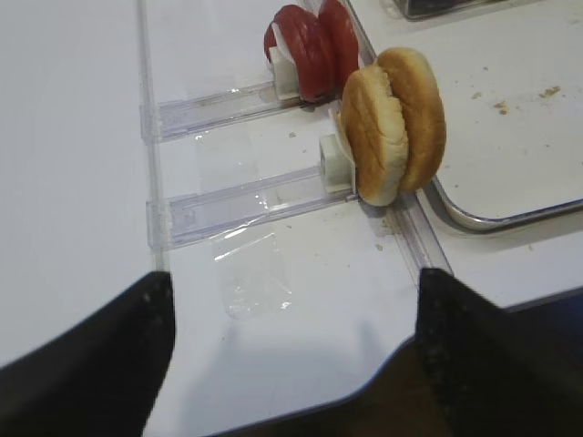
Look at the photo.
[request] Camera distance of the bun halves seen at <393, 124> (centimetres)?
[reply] 24.9 cm
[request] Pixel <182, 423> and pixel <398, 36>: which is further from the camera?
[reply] Pixel <398, 36>
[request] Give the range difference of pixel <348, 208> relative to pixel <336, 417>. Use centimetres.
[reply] 6.4 cm
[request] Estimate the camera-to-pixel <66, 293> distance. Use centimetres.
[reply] 30.4 cm
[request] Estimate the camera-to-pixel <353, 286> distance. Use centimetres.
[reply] 28.9 cm
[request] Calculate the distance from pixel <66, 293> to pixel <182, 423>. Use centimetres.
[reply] 12.1 cm
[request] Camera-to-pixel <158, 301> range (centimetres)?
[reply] 10.7 cm
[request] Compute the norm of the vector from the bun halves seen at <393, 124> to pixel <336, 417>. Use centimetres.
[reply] 16.9 cm
